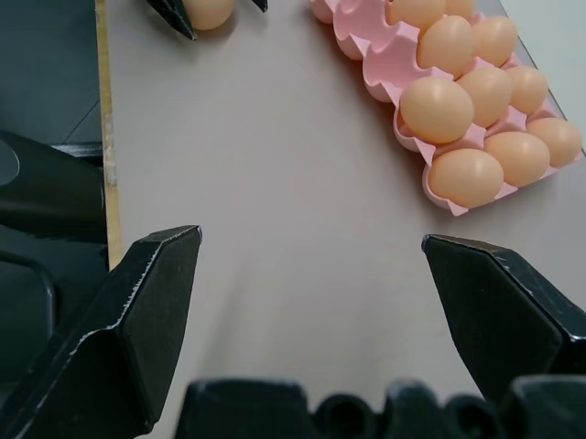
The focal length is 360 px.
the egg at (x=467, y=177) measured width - 4.3 cm
